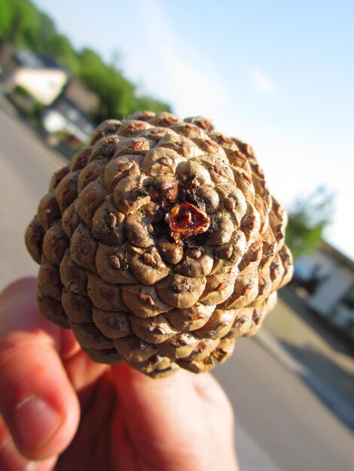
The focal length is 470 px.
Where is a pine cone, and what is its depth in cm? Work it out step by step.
Pixel: (159, 244)
Edge pixels: (138, 369), (181, 120)
Size in pixels = √((181 − 138)² + (369 − 120)²) = 253 px
True size ≈ 5.6 cm
Depth = focal length × true size / size in pixels = 470 × 5.6 / 253 = 10.4 cm
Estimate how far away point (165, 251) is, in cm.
10.4
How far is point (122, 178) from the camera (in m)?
0.104
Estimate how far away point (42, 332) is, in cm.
11.3
